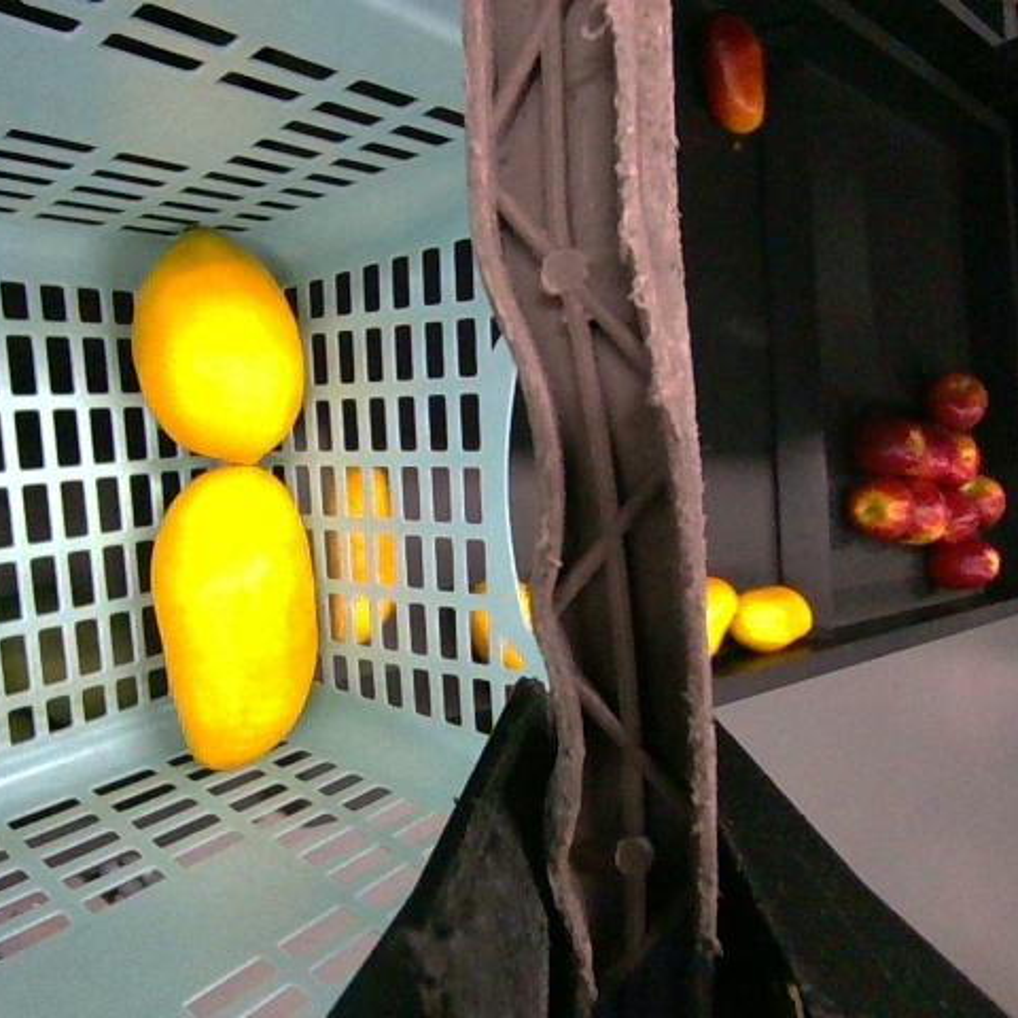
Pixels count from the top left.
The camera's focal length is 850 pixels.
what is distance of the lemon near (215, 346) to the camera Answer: 28.4 cm
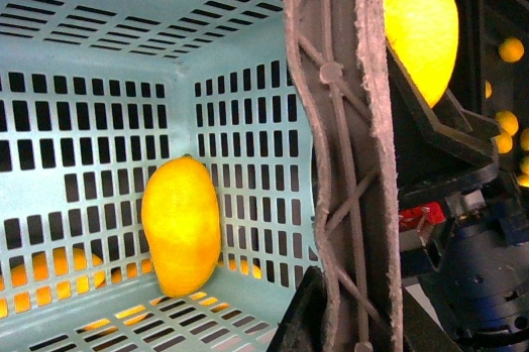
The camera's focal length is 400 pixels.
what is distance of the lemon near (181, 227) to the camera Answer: 31.1 cm
